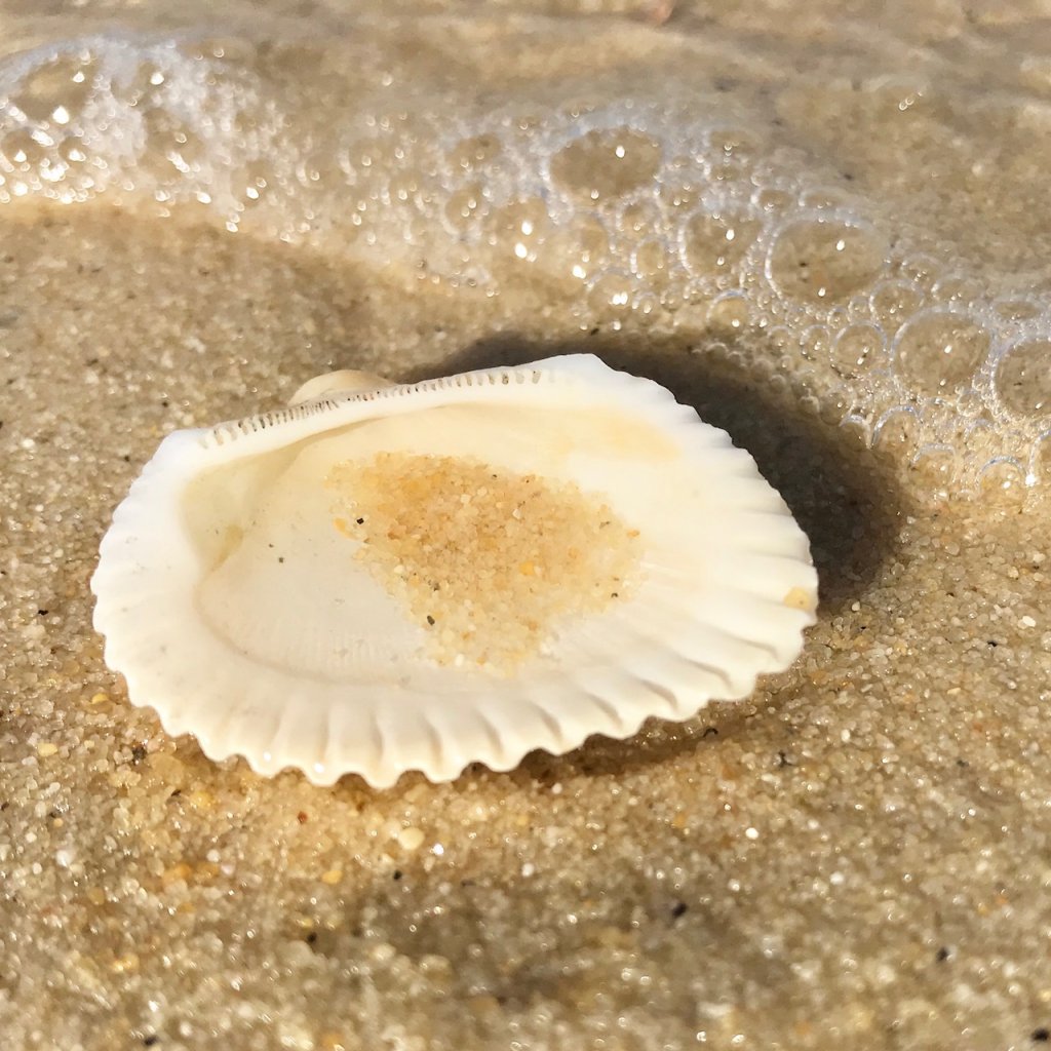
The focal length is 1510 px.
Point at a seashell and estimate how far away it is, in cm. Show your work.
Position in the image: (449, 571)
Edges: (96, 602), (806, 544)
Size in the image = sqrt((806 - 96)^2 + (602 - 544)^2) = 712 px
Physical size ≈ 4.6 cm
Depth = focal length * physical size / size in the image = 1510 * 4.6 / 712 = 9.8 cm
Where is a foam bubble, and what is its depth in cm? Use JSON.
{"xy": [824, 259], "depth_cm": 12.1}
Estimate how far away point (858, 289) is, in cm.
12.0
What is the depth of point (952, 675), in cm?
10.1
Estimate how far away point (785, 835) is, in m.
0.095
